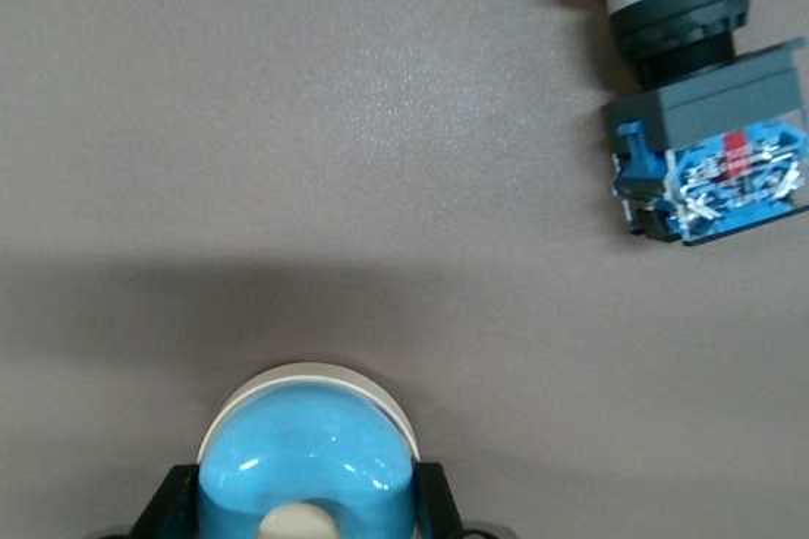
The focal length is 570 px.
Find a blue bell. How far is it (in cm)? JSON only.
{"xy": [307, 511], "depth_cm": 12.6}
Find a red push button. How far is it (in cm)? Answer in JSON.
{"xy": [691, 90], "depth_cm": 13.0}
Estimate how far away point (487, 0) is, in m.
0.155
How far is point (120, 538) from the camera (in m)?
0.116
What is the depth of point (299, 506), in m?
0.127
